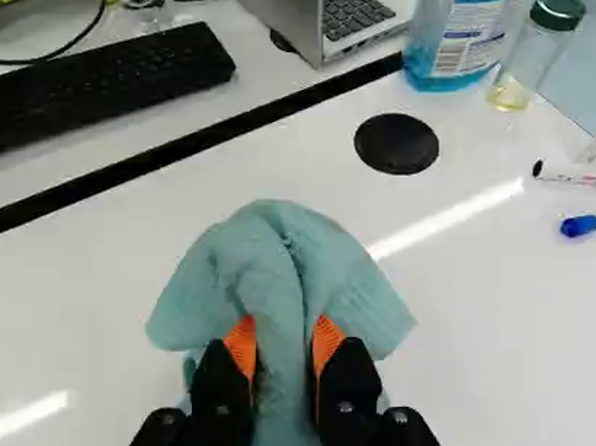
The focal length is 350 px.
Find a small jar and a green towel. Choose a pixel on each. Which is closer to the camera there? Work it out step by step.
Small jar: at (537, 50), depth ≈ 33.0 cm
Green towel: at (290, 263), depth ≈ 14.1 cm
Compare the depths: 14.1 < 33.0
Answer: green towel
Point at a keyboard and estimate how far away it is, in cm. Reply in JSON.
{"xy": [51, 103], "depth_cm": 37.6}
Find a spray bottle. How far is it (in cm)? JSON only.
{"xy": [474, 9], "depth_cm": 32.6}
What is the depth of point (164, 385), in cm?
27.3
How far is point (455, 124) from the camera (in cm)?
38.4
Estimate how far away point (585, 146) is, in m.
0.364
